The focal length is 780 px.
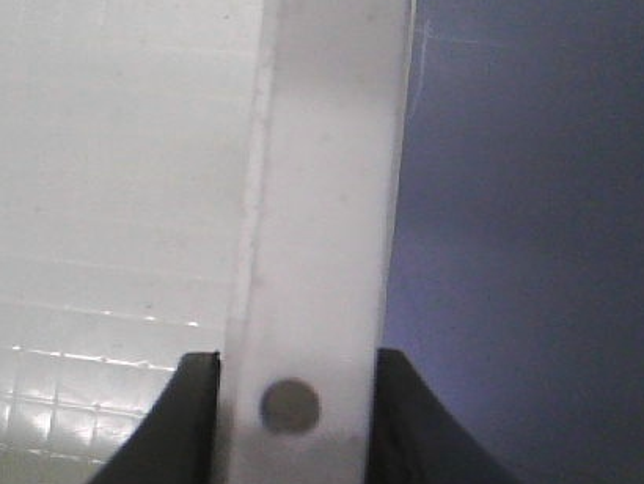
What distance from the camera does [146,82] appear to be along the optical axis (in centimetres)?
31.5

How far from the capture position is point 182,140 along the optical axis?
314mm

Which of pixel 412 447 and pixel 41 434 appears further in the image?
pixel 41 434

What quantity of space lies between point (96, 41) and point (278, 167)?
0.842ft

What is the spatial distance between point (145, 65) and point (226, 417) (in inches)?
9.92

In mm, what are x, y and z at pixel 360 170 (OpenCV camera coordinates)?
(4, -8, 88)

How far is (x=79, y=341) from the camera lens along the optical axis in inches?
12.20

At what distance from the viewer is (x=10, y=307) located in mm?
312

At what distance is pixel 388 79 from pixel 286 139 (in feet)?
0.044

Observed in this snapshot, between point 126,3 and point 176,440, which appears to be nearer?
point 176,440

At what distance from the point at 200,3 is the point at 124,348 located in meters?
0.144

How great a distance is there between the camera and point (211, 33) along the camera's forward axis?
31.4 centimetres

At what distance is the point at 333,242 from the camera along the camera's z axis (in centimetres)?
8.7

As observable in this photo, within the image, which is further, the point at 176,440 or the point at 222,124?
the point at 222,124

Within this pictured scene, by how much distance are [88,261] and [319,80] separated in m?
0.244

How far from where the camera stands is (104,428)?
0.307m

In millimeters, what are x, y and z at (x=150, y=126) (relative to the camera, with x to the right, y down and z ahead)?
(-71, -48, 315)

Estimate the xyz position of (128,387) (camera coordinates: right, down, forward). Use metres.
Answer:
(-0.077, 0.058, 0.309)

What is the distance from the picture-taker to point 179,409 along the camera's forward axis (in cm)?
9.8

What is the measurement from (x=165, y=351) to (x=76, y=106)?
0.108m

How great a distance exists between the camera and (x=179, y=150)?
314 mm
